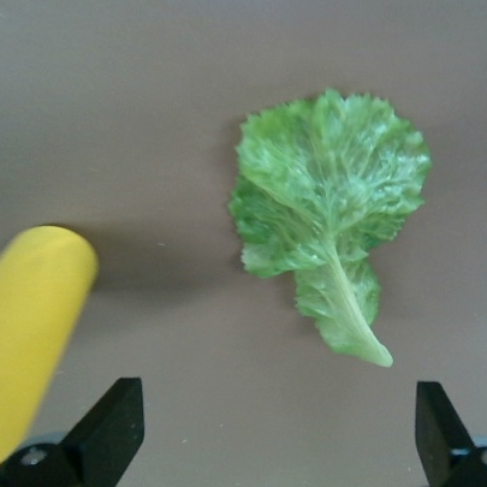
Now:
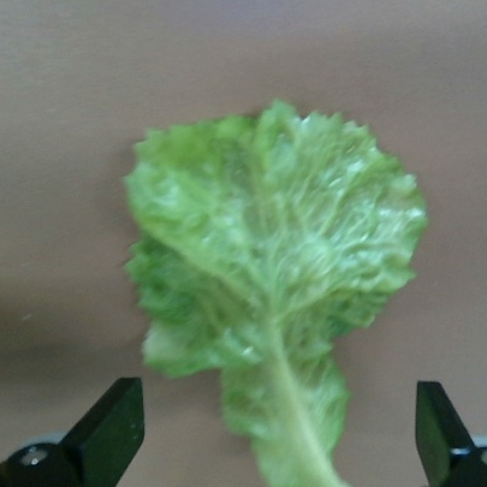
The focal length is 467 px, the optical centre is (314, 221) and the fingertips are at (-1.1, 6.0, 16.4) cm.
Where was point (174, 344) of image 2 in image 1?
[262, 257]
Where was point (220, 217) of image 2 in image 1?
[294, 168]
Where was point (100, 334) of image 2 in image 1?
[210, 253]
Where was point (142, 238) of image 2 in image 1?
[238, 186]
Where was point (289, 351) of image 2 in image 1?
[340, 257]
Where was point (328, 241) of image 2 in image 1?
[365, 180]
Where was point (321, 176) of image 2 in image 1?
[358, 137]
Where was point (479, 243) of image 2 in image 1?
[469, 176]
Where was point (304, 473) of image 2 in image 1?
[355, 336]
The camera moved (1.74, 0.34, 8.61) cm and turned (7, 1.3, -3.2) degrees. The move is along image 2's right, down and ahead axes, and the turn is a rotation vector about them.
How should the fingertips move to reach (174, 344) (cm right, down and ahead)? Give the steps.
Same point in image 1: (262, 257)
Lens distortion: small
Corrected for the turn = (262, 257) rotated by (-7, -1.3, 3.2) degrees = (247, 312)
Parallax in x = 247 - 174 = 73 px
Pixels from centre = 247 - 314 = -67 px
Depth = (focal length * move right - pixels from centre * move ahead) / parallax = (467 * 1.74 - (-67) * 8.61) / 73 = (812.58 - (-576.87)) / 73 = 1389.45 / 73 = 19.0 cm
Right of the camera = (x - centre x) * depth / focal length = (174 - 314) * 19.0 / 467 = -5.7 cm
Down from the camera = (y - centre y) * depth / focal length = (344 - 221) * 19.0 / 467 = 5.0 cm
Offset = (right, down, depth) - fingertips = (-5.7, 5.0, 19.0) - (-1.1, 6.0, 16.4) = (-4.6, -1.0, 2.6) cm
Between the fingers? no
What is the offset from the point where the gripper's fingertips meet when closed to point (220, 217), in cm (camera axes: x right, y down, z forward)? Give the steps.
Same point in image 1: (294, 168)
Lens distortion: small
Corrected for the turn = (294, 168) rotated by (-7, -1.3, 3.2) degrees = (285, 224)
Parallax in x = 285 - 220 = 65 px
Pixels from centre = 285 - 314 = -29 px
Depth = (focal length * move right - pixels from centre * move ahead) / parallax = (467 * 1.74 - (-29) * 8.61) / 65 = (812.58 - (-249.69)) / 65 = 1062.27 / 65 = 16.3 cm
Right of the camera = (x - centre x) * depth / focal length = (220 - 314) * 16.3 / 467 = -3.3 cm
Down from the camera = (y - centre y) * depth / focal length = (217 - 221) * 16.3 / 467 = -0.1 cm
Offset = (right, down, depth) - fingertips = (-3.3, -0.1, 16.3) - (-1.1, 6.0, 16.4) = (-2.2, -6.1, -0.1) cm
Between the fingers? no
